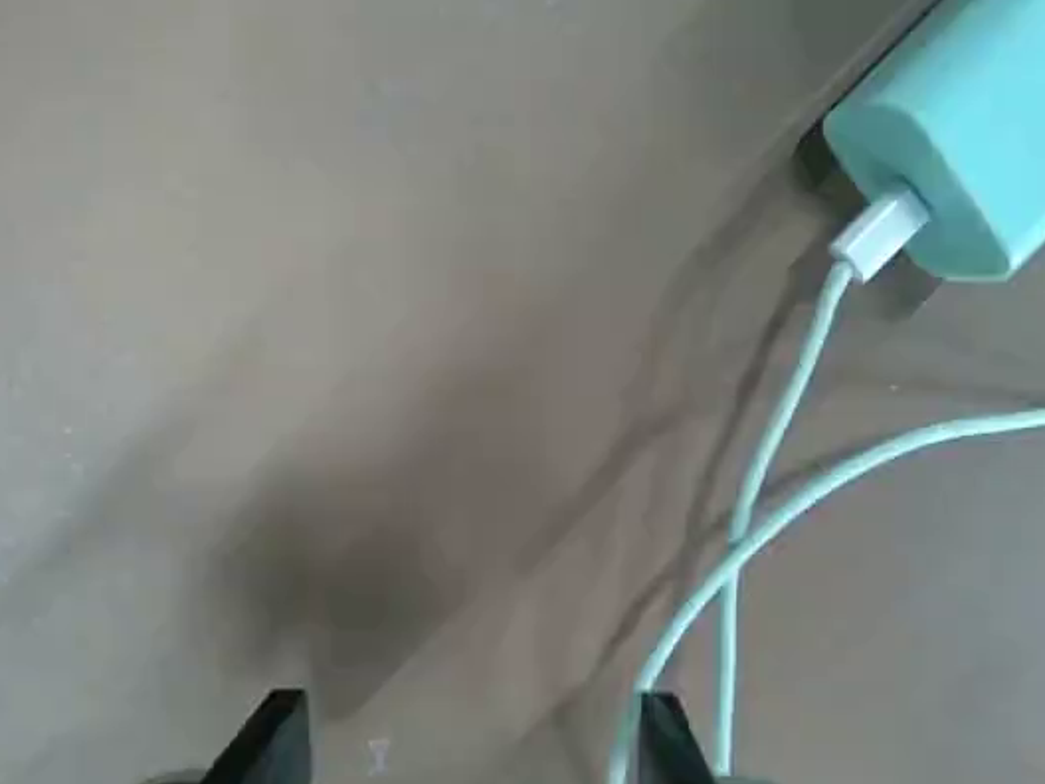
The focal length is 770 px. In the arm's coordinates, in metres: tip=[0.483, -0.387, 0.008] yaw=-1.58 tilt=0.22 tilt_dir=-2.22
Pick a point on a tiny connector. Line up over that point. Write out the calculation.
Tiny connector: at (895, 216)
Spot straight below the gripper: (470, 686)
Gap right in the picture ≈ 0.079 m
Gap up in the picture ≈ 0.098 m
Picture right, in the arm's axes = (cos(yaw), sin(yaw)) = (cos(-1.58), sin(-1.58)) = (-0.009, -1.000)
Picture up, in the arm's axes = (-sin(yaw), cos(yaw)) = (1.000, -0.009)
Move = gap right × picture right + gap up × picture up = 0.079 × (-0.009, -1.000) + 0.098 × (1.000, -0.009) = (0.097, -0.080) m
Target = tip + move = (0.483, -0.387) + (0.097, -0.080) = (0.580, -0.467) m
Length of the move = √(0.097² + (-0.080)²) = 0.126 m
Lined up before the move (within 0.02 m)? 0.126 ≥ 0.02, so no
